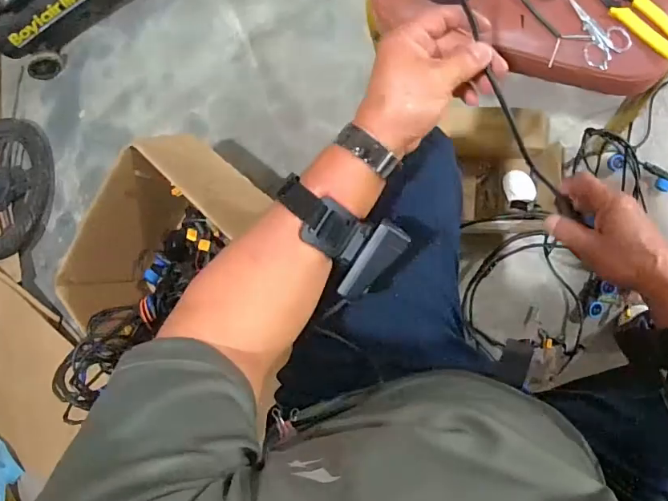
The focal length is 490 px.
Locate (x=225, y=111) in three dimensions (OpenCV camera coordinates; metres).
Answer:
(-0.256, -0.300, 1.066)

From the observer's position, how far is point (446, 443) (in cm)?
31.9

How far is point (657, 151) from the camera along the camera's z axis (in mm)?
810

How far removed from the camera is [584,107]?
2.925ft

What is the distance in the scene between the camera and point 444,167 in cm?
46.5

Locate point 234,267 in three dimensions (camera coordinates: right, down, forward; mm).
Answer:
(-75, 14, 364)

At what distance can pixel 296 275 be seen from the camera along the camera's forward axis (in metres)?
0.364

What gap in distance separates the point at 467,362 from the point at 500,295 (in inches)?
17.27

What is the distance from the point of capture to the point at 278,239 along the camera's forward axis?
0.363 metres

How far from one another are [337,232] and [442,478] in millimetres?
188

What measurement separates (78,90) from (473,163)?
108.1cm

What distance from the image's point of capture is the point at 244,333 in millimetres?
360

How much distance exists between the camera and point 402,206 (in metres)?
0.441

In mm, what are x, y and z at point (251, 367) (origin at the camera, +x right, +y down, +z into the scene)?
(-66, 88, 368)

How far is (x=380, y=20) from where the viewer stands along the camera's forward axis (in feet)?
1.707

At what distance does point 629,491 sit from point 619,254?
29.4 cm
